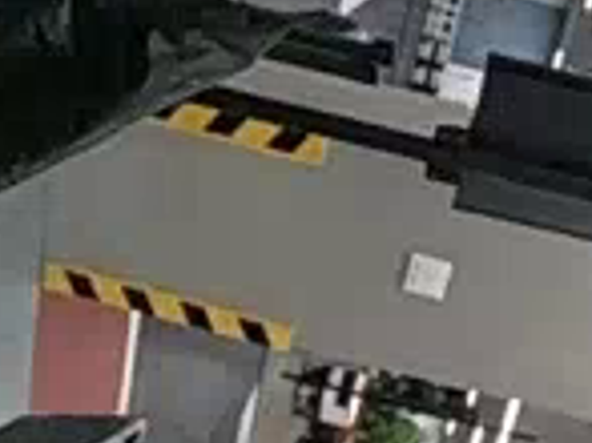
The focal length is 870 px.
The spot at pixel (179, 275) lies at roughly 8.9 feet from the camera.
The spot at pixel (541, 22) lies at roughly 30.0 feet from the camera.
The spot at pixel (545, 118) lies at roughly 5.5 feet from the camera.
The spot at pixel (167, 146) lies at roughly 8.4 feet from the camera.
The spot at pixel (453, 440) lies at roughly 26.1 feet from the camera.
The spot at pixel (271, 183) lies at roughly 8.3 feet from the camera.
